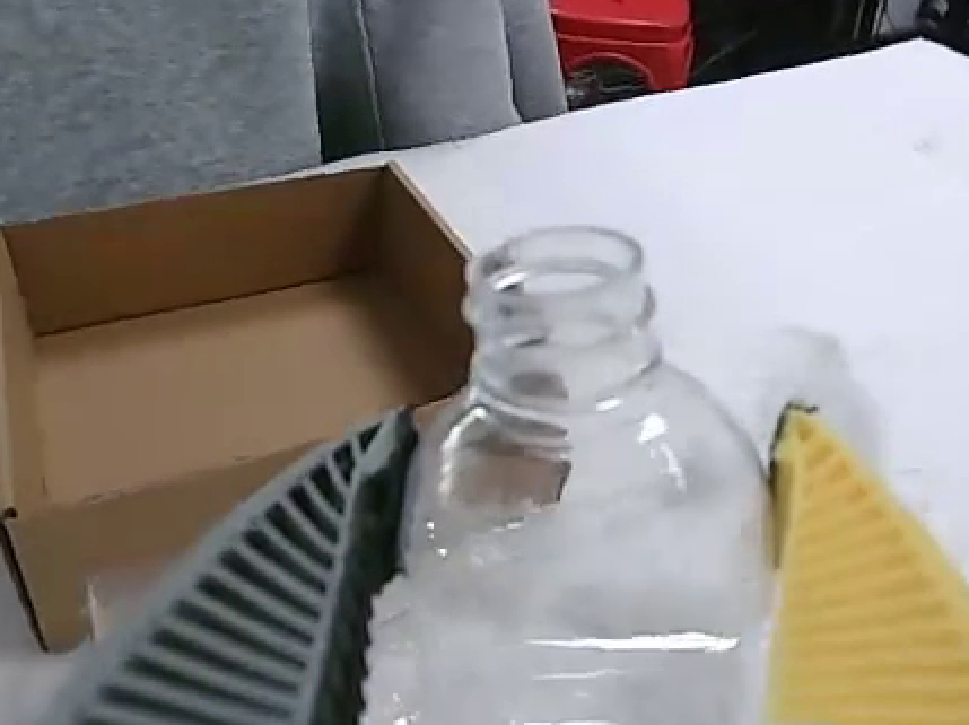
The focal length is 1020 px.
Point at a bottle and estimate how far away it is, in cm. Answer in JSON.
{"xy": [592, 552], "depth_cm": 11.1}
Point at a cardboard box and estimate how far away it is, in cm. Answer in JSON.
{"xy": [179, 344], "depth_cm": 45.5}
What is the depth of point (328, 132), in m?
0.611
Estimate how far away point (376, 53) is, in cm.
58.8
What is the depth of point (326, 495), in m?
0.110
